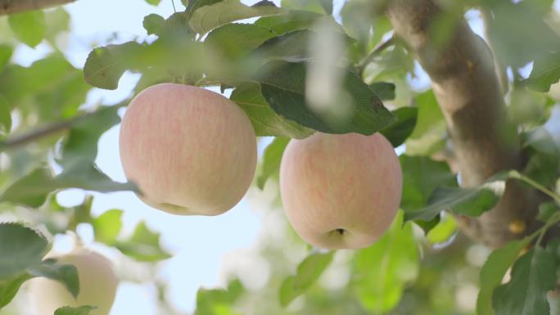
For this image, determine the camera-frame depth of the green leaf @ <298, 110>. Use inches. The camera is 27.1 in from the green leaf @ <298, 110>.
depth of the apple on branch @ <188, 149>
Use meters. It's 0.674 m away.
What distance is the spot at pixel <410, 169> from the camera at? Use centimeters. Somewhere near 93.5 cm.
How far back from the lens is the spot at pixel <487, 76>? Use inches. Approximately 34.0 in.
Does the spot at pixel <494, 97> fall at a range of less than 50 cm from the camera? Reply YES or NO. NO
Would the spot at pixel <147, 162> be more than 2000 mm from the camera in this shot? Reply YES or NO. NO
